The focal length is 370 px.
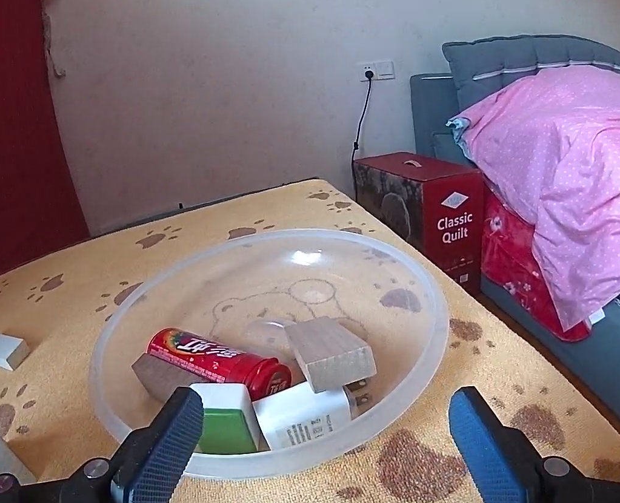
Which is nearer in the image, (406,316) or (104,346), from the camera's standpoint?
(104,346)

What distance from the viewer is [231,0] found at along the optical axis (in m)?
1.31

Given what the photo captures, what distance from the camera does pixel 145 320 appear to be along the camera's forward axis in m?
0.26

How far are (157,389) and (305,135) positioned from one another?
1.52 metres

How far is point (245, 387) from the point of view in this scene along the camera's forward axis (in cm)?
16.3

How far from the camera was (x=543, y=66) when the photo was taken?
1410 millimetres

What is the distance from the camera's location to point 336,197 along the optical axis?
50.6 cm

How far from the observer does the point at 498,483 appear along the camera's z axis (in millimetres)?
66

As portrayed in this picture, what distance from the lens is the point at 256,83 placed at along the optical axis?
1.47 meters

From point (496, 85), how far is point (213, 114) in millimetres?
1228

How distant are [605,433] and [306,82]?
1619mm

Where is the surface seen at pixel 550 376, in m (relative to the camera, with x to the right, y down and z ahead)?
(0.142, 0.071, 0.178)

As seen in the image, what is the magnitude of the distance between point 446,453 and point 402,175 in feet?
3.90

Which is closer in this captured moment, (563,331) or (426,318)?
(426,318)

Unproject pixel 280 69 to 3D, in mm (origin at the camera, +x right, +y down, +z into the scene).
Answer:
(-133, -784, 1471)

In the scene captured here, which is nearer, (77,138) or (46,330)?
(46,330)

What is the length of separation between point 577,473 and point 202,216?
0.51 metres

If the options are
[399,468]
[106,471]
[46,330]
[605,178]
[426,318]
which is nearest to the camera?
[106,471]

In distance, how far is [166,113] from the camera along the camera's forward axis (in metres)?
1.43

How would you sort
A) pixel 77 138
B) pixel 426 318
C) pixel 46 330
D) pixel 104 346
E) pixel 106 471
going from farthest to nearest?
pixel 77 138
pixel 46 330
pixel 426 318
pixel 104 346
pixel 106 471

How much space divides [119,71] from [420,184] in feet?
4.27

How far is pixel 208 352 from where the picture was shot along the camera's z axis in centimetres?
20.1

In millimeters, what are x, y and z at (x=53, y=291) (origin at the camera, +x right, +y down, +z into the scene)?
(-315, 40, 377)
